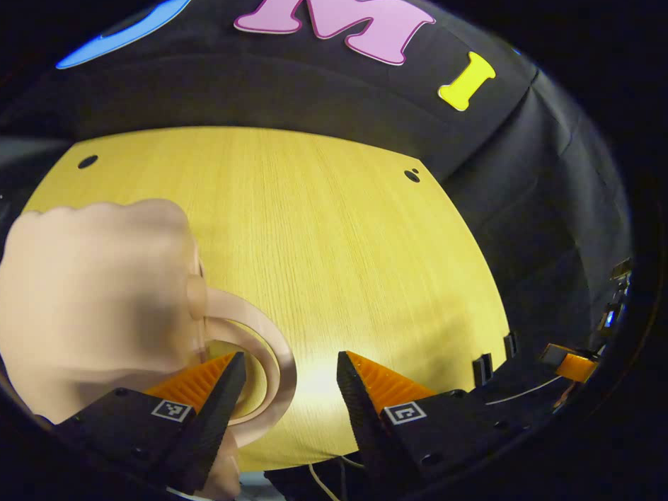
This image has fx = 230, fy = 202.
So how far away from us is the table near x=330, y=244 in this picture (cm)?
33.7 cm
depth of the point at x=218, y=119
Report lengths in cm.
38.3 cm
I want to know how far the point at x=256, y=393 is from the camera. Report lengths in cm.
18.2 cm
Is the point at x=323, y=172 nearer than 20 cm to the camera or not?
No
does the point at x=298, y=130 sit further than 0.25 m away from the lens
Yes
